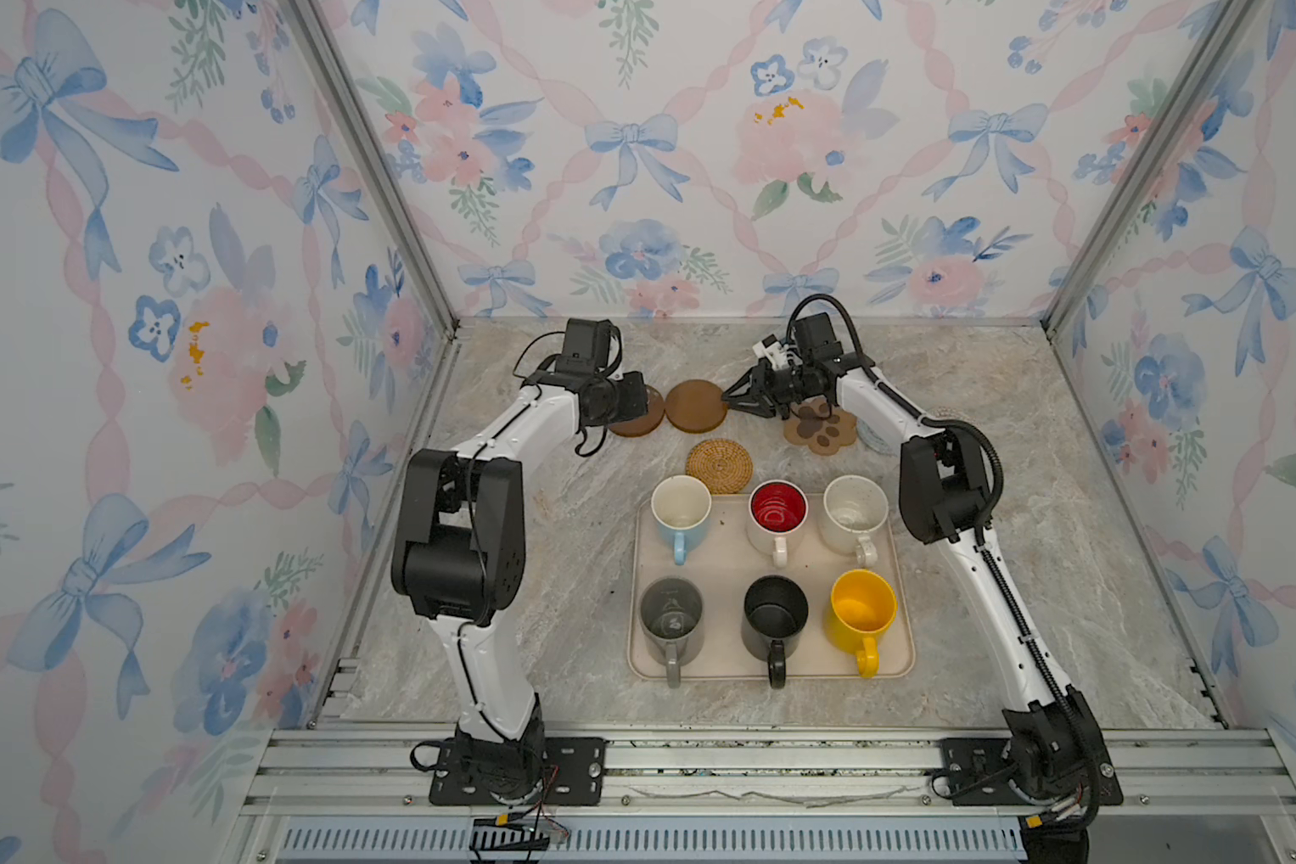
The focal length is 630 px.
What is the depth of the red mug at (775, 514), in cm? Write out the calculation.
Real size ≈ 10.4 cm
Endpoints: (759, 548), (791, 481)
Size in pixels = √((791 − 759)² + (548 − 481)²) = 74 px
Depth = focal length × real size ÷ size in pixels = 630 × 10.4 ÷ 74 = 88.5 cm
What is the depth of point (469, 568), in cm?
51.1
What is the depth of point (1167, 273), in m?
0.970
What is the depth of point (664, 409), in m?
1.092
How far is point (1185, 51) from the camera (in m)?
0.871
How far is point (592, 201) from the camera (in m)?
1.063
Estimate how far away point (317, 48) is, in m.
0.836
